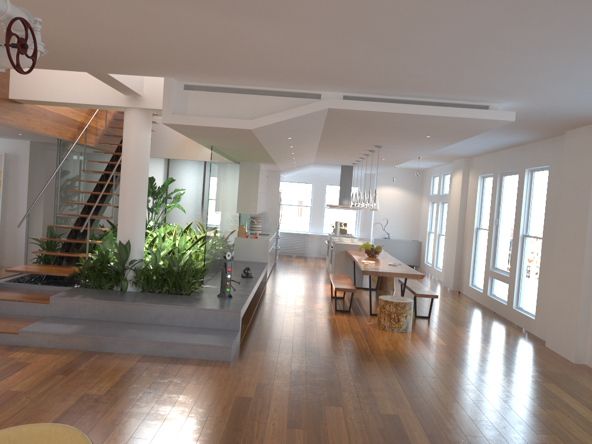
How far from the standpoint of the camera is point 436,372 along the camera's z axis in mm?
5127

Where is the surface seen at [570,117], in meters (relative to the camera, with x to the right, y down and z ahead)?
(2.95, -1.12, 5.49)

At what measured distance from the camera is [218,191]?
7.69m

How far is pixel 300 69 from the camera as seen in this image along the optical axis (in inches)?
169

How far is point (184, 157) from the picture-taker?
10409 mm

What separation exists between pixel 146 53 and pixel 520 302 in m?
6.40

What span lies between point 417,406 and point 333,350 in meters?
1.55

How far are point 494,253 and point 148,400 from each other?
6.77 m

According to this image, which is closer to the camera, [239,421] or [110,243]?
[239,421]

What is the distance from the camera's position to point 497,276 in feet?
28.0

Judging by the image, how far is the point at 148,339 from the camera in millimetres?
5020

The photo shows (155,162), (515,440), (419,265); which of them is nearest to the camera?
(515,440)

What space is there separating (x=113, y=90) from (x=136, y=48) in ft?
7.47

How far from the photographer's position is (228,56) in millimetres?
4050

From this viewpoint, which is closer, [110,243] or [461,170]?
[110,243]

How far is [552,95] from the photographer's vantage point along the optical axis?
4.58 metres

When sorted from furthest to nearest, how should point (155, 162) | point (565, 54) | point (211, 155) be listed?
1. point (155, 162)
2. point (211, 155)
3. point (565, 54)

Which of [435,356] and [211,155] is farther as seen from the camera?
[211,155]

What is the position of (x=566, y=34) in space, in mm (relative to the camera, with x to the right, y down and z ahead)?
(1610, -1112, 3047)

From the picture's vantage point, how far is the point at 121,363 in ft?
15.4

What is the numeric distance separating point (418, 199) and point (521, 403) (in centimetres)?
1025

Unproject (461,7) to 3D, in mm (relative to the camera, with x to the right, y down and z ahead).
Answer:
(884, -1151, 2747)

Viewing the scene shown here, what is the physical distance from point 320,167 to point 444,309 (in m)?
6.33
